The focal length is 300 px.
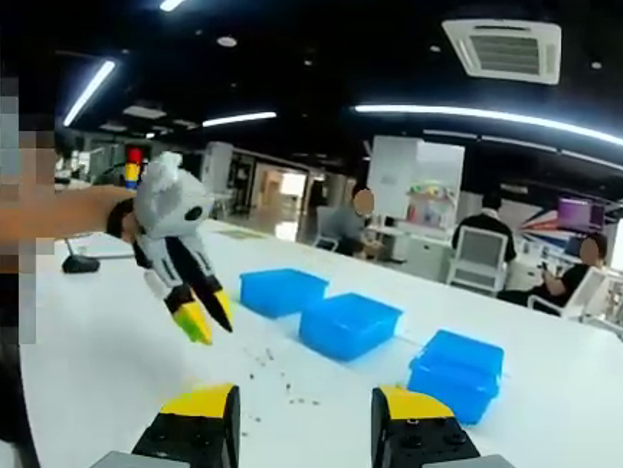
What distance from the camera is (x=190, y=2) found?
78.84 inches

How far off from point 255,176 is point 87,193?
4.361 metres

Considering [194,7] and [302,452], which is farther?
[194,7]

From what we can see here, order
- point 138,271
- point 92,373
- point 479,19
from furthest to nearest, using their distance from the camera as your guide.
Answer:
point 479,19 → point 138,271 → point 92,373

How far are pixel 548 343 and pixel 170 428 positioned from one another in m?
0.757

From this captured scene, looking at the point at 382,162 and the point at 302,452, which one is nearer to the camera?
the point at 302,452

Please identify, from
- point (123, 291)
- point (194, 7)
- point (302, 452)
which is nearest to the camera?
point (302, 452)

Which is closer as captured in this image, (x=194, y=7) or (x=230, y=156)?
(x=194, y=7)

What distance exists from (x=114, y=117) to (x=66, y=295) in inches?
214.72

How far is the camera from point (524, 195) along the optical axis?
3926 millimetres

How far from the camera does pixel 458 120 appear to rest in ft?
11.778

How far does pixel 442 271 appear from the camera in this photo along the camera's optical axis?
2979mm

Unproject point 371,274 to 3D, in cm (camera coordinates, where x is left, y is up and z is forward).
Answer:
(-20.0, -13.2, 99.2)

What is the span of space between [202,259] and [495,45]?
2414mm

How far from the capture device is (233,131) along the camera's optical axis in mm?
4569

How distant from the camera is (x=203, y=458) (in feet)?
0.189

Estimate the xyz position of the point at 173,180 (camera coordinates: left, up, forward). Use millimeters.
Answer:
(143, 57, 291)

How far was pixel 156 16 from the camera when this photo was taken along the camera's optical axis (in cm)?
216.4

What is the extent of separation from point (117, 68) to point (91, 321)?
4.331m

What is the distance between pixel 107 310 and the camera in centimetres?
40.4

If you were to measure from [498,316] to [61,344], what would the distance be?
92.0 cm

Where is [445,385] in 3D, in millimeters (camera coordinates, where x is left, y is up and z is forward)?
(-151, -165, 286)

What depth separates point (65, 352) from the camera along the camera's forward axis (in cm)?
26.3
